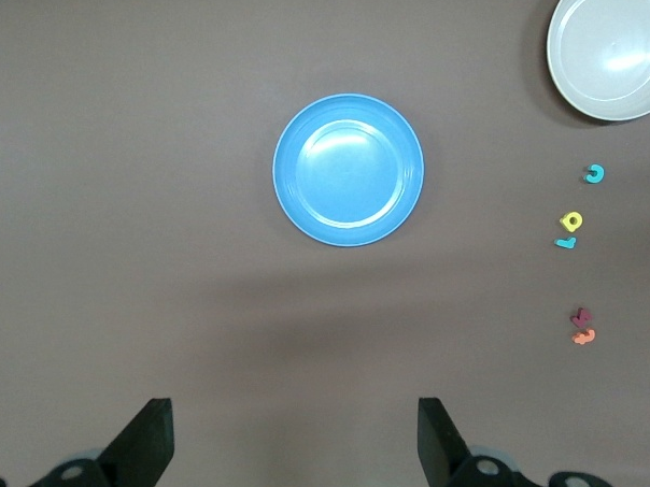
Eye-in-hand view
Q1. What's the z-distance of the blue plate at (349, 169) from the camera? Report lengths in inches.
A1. 22.2 inches

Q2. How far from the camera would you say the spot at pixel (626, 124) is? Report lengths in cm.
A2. 57.0 centimetres

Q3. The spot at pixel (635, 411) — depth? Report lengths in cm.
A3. 63.5 centimetres

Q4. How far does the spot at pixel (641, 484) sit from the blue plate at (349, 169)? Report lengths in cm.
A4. 67.8 centimetres

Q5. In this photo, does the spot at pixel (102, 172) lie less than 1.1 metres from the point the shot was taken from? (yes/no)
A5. yes

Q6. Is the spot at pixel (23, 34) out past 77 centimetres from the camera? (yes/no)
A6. no

